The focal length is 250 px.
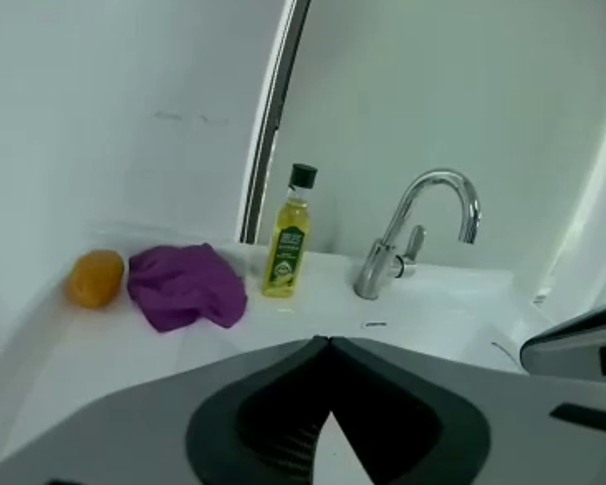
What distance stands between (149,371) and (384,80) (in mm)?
639

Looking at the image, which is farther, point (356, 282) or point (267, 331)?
point (356, 282)

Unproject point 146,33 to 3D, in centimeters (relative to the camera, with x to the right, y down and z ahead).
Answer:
(-23.5, -29.6, 26.2)

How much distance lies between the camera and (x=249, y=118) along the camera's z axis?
33.4cm

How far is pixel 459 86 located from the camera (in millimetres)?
472

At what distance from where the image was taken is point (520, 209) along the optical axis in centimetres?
65.2

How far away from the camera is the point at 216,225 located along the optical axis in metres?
0.406

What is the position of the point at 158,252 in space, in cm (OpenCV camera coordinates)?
(-21.9, 1.8, 35.4)

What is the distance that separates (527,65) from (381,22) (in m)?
0.478

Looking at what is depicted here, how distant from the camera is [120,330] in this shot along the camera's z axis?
0.264m

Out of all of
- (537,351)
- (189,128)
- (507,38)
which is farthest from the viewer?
(507,38)

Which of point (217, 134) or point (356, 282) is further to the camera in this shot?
point (356, 282)

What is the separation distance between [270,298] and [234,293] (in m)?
0.062

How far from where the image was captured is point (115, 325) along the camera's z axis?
26.6 centimetres

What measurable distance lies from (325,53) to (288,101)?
12.6cm

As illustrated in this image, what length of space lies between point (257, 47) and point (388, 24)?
0.332 meters

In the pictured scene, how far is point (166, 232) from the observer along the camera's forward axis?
391mm

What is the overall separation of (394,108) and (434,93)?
0.113 metres

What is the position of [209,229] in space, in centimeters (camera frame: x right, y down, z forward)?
(-15.6, -2.1, 40.6)

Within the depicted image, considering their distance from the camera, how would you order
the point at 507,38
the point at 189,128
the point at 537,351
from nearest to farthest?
the point at 537,351, the point at 189,128, the point at 507,38

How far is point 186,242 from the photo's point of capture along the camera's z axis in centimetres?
38.5

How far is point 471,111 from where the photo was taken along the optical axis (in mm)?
501

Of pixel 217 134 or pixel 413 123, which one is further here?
pixel 413 123
